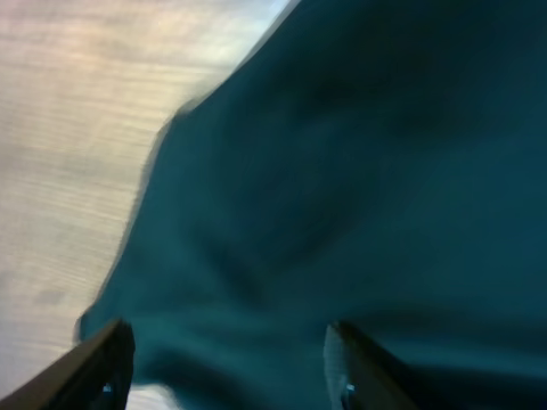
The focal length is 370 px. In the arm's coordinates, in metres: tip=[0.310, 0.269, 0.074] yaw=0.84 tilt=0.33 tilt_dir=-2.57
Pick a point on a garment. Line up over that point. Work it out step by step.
Garment: pixel (369, 197)
Going straight down, the gripper lands at: (285, 224)
Error right in the image ≈ 0.034 m
Error up in the image ≈ 0.017 m
Image right, in the arm's axes = (cos(yaw), sin(yaw)) = (cos(0.84), sin(0.84)) = (0.667, 0.745)
Image up, in the arm's axes = (-sin(yaw), cos(yaw)) = (-0.745, 0.667)
Move = error right × image right + error up × image up = 0.034 × (0.667, 0.745) + 0.017 × (-0.745, 0.667) = (0.010, 0.037) m
Goal = tip + move = (0.310, 0.269) + (0.010, 0.037) = (0.320, 0.306) m
Distance to move = √(0.010² + 0.037²) = 0.038 m
Lined up before moving (within 0.02 m)? 0.038 ≥ 0.02, so no
